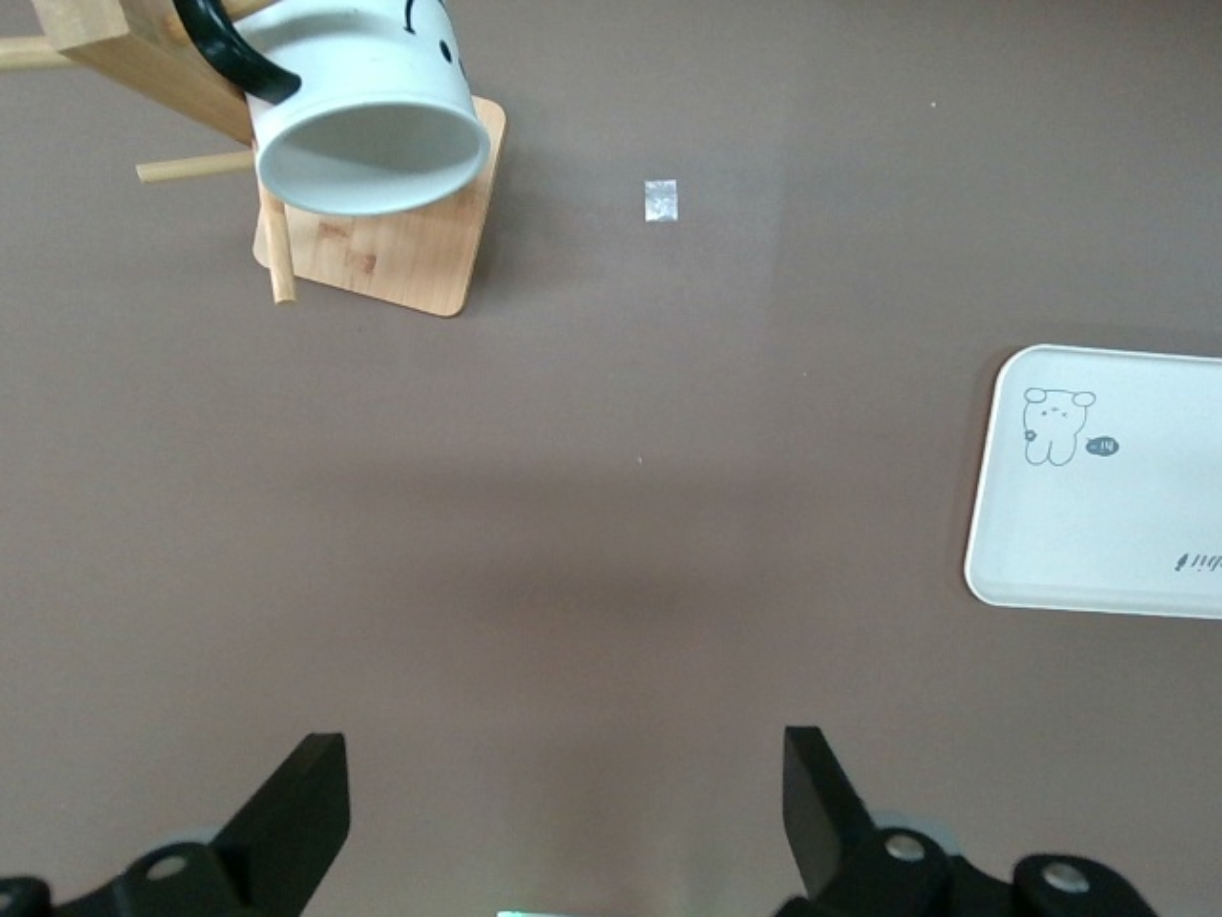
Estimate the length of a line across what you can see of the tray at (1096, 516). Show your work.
Physical size ~ 21.9 cm
Edge pixels: (1092, 609), (1107, 350)
Apparent size = sqrt((1107 - 1092)**2 + (609 - 350)**2) = 259 px
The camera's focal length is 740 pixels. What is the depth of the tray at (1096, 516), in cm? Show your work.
Distance = focal length * physical size / apparent size = 740 * 21.9 / 259 = 62.6 cm
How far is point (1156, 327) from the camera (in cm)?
58.6
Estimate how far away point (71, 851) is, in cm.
65.1
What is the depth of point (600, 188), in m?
0.554
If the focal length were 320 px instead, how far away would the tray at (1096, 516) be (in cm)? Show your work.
Distance = focal length * physical size / apparent size = 320 * 21.9 / 259 = 27.1 cm
